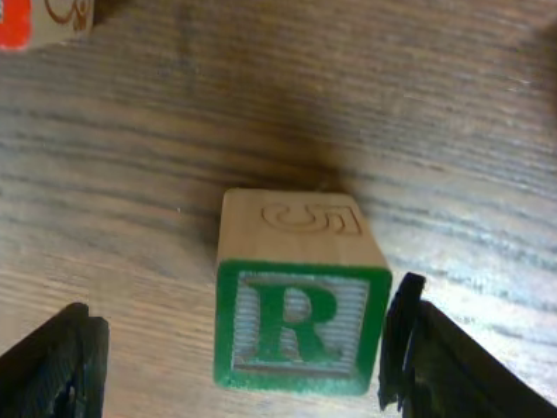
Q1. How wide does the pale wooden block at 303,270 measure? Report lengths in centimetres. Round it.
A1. 3 cm

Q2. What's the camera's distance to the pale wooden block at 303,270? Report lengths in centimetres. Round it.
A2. 8 cm

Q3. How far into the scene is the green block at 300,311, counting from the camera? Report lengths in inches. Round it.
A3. 3 in

